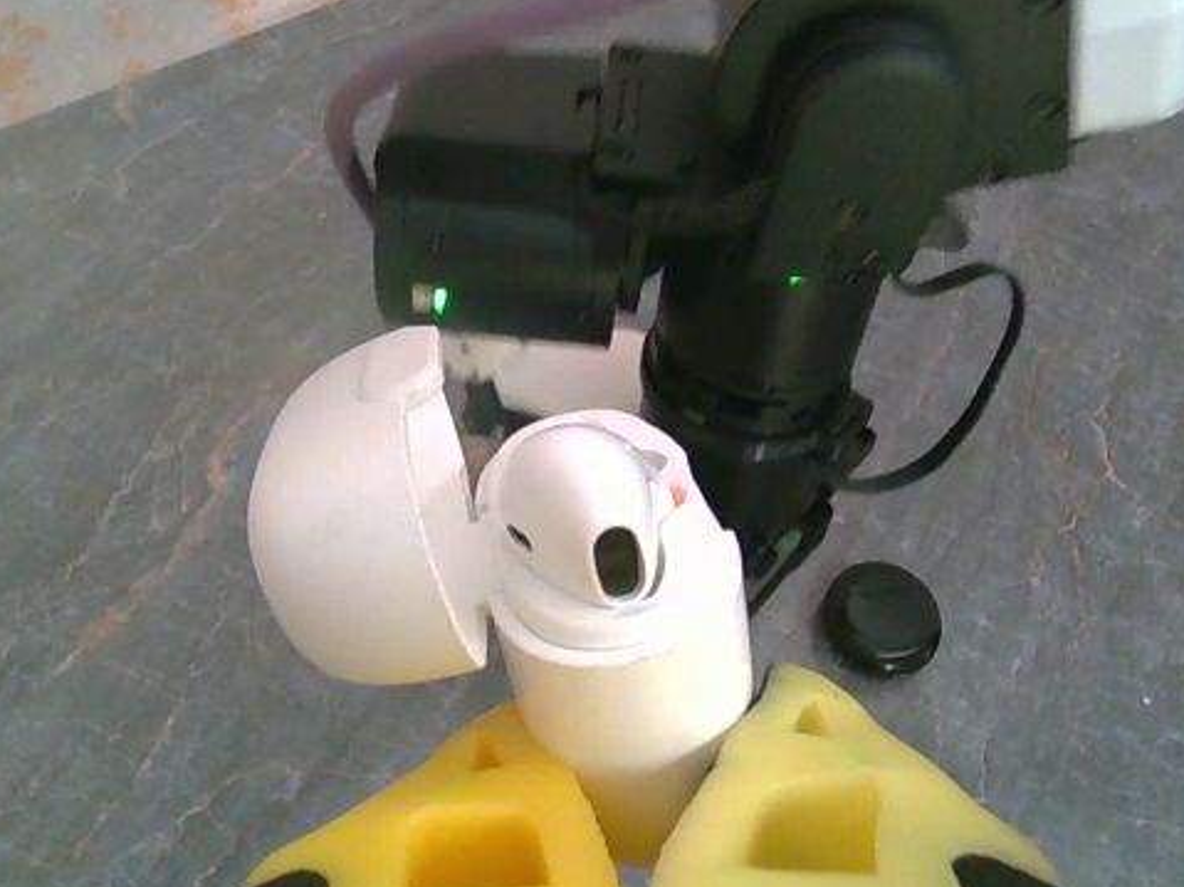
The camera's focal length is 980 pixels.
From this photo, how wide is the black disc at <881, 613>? 4.8 cm
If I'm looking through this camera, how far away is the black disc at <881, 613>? 39.8 cm
